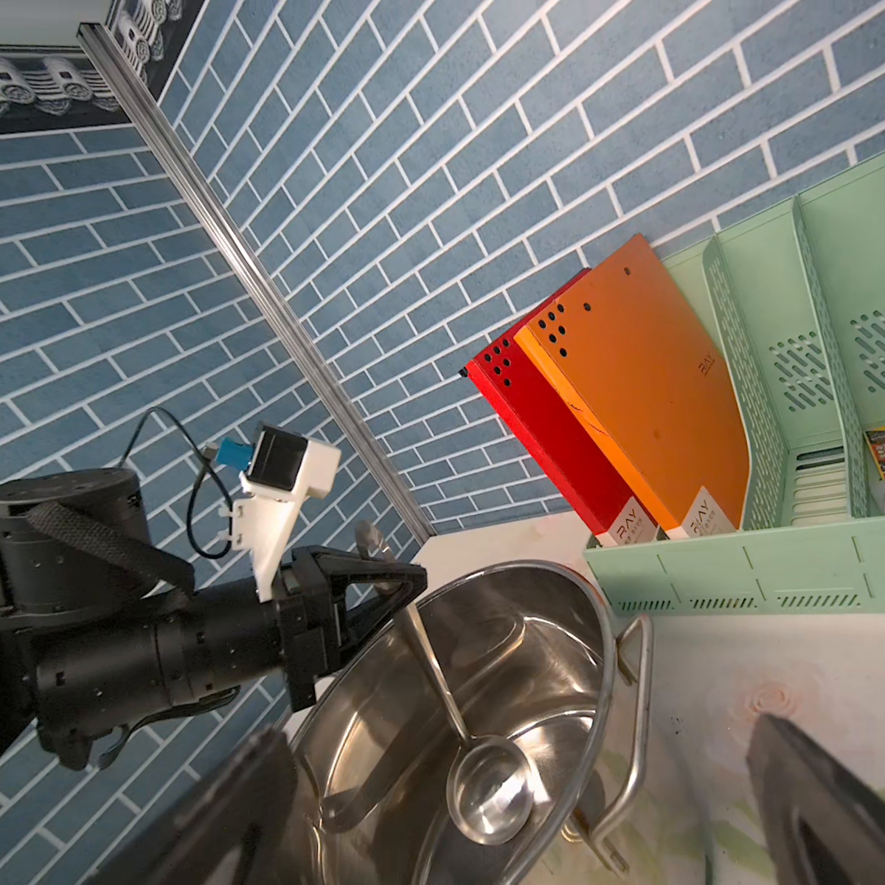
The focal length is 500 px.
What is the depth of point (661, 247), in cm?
58.9
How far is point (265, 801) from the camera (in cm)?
9.2
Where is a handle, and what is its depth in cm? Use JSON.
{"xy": [611, 818], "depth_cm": 22.5}
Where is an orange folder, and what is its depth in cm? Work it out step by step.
Pixel: (620, 345)
Edge pixels: (575, 283), (743, 505)
Size in pixels = sqrt((743 - 575)^2 + (505 - 283)^2) = 278 px
Actual size: about 26.7 cm
Depth = focal length * actual size / size in pixels = 500 * 26.7 / 278 = 48.0 cm
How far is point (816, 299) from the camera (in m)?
0.46
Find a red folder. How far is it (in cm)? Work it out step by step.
Pixel: (532, 407)
Edge pixels: (506, 331), (604, 545)
Size in pixels = sqrt((604 - 506)^2 + (545 - 331)^2) = 235 px
Actual size: about 22.3 cm
Depth = focal length * actual size / size in pixels = 500 * 22.3 / 235 = 47.4 cm
